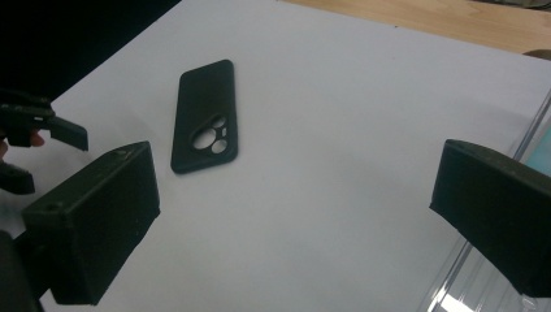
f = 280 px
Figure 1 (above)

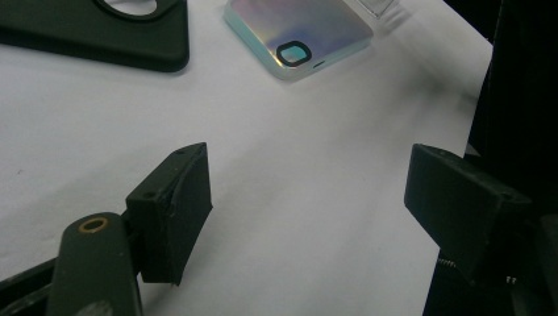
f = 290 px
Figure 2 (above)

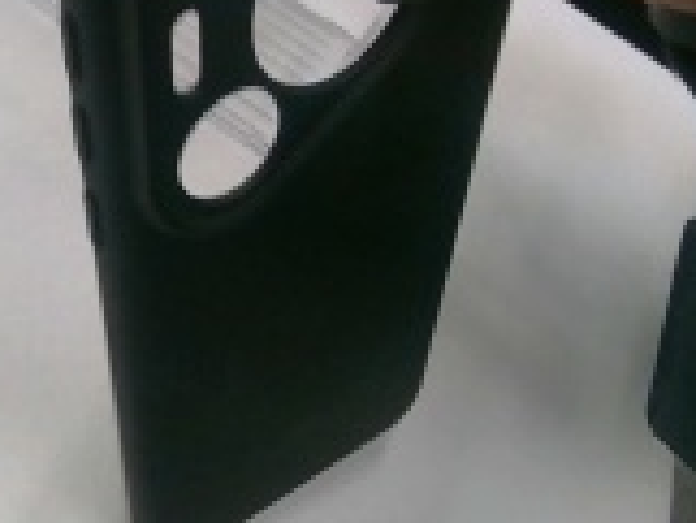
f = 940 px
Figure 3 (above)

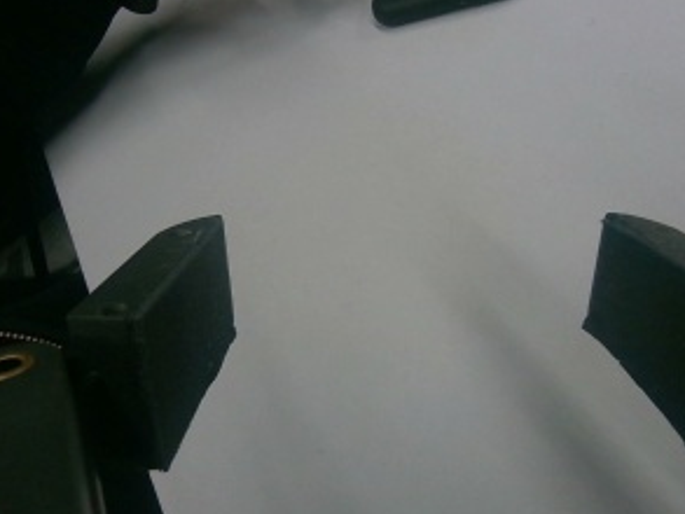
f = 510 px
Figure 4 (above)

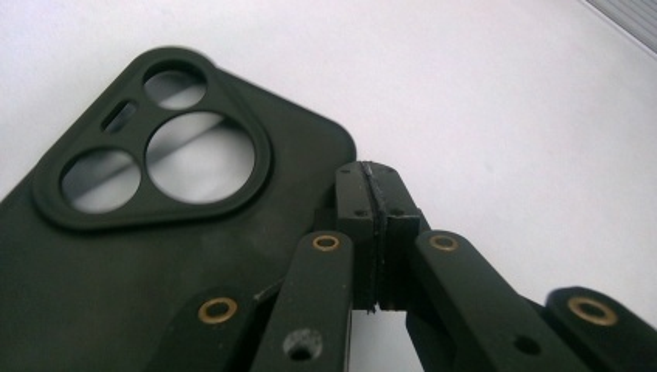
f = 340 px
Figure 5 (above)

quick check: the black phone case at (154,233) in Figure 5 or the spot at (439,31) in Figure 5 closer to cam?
The black phone case at (154,233) in Figure 5, it seems.
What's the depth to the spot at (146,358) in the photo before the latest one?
I'd say 0.069 meters.
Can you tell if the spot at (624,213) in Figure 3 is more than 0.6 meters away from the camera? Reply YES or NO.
NO
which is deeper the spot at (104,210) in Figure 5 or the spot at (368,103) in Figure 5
The spot at (368,103) in Figure 5 is more distant.
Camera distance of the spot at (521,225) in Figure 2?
About 0.060 meters from the camera.
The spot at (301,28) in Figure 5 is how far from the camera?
Close to 0.143 meters.
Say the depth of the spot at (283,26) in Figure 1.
Looks like 0.406 meters.
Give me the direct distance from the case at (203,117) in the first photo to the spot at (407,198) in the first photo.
Roughly 0.232 meters in a straight line.
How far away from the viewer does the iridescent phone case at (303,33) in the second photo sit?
It's 0.225 meters away.
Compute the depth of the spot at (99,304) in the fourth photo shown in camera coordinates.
Depth: 0.071 meters.
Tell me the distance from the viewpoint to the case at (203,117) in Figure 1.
Around 0.333 meters.
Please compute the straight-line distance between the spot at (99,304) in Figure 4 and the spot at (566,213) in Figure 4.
Roughly 0.146 meters in a straight line.
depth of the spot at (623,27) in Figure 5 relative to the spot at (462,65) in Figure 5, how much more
By about 0.050 meters.
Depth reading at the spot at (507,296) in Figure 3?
The depth is 0.336 meters.
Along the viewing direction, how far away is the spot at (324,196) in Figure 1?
Somewhere near 0.251 meters.
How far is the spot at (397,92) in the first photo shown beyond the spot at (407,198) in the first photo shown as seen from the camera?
Depth difference is 0.061 meters.
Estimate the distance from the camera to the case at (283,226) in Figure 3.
Its depth is about 0.158 meters.
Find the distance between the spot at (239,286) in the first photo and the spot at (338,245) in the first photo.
Just about 0.087 meters.
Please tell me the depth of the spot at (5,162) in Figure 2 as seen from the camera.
The camera is 0.111 meters from the spot at (5,162) in Figure 2.
